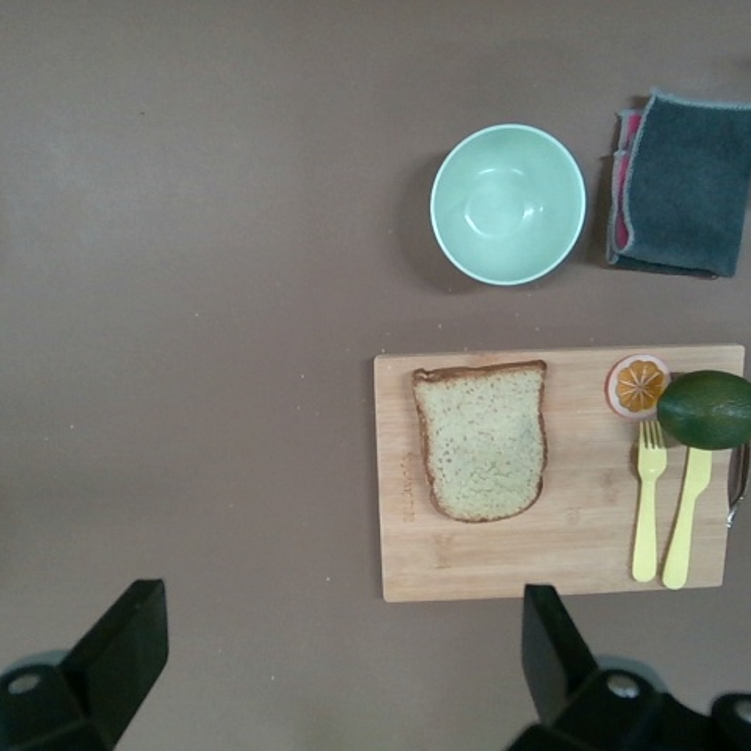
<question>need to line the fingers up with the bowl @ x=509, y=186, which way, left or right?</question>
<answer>right</answer>
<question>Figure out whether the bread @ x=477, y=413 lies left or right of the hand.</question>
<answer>right</answer>
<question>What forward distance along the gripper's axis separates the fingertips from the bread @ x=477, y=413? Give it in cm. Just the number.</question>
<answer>37.4</answer>
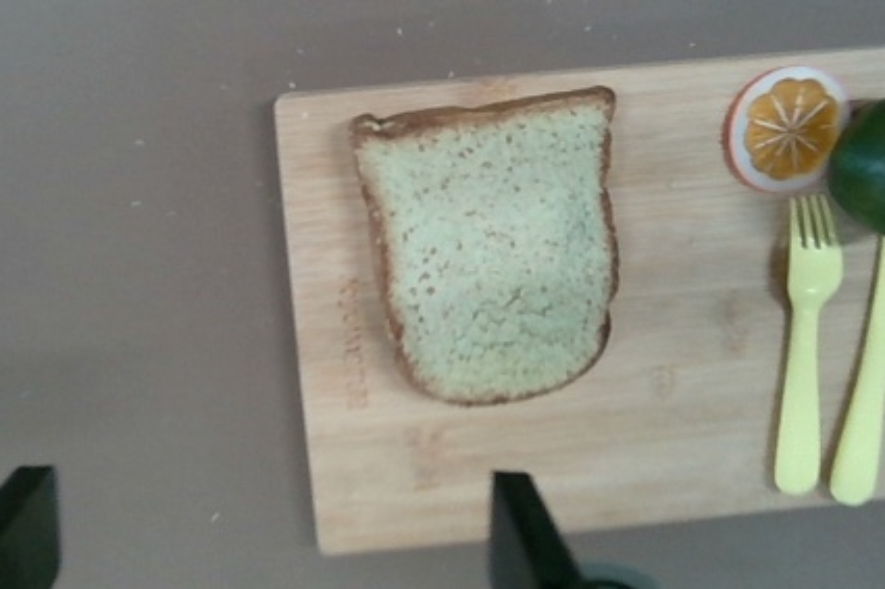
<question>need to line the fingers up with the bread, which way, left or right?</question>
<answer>right</answer>
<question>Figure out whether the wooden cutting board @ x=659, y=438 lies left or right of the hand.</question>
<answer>right</answer>
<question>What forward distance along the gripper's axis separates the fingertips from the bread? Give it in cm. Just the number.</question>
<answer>20.1</answer>
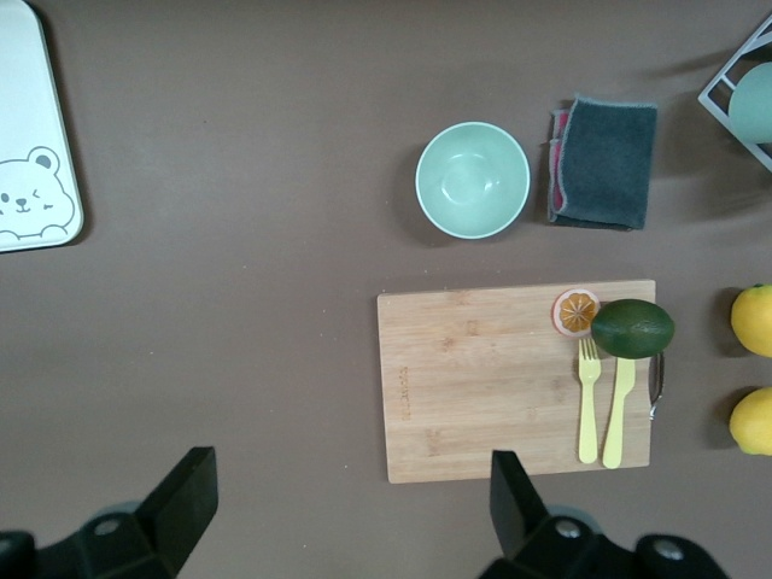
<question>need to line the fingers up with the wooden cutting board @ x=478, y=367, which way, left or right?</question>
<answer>right</answer>
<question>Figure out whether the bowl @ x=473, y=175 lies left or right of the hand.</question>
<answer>right</answer>
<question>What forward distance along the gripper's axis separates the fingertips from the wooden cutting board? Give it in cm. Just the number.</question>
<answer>38.6</answer>
